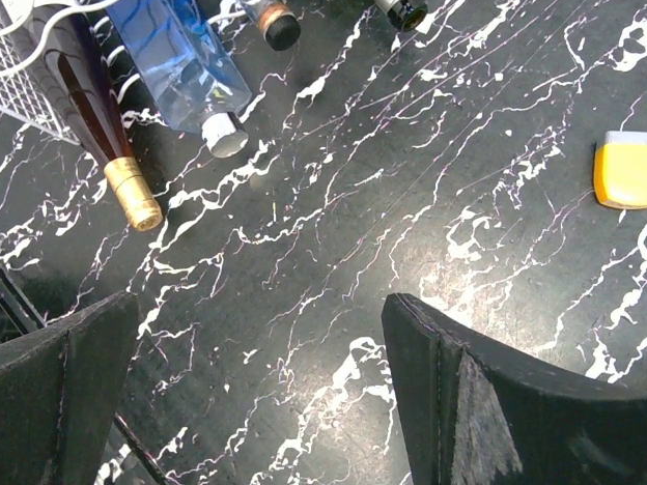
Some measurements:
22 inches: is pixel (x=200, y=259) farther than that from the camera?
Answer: No.
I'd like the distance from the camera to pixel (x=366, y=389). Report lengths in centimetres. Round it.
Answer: 37 centimetres.
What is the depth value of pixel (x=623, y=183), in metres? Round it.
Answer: 0.34 metres.
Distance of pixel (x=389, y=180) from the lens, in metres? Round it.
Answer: 0.39 metres.
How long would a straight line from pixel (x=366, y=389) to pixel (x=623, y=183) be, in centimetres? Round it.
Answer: 24 centimetres.
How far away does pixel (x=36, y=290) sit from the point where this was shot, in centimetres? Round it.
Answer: 43 centimetres.
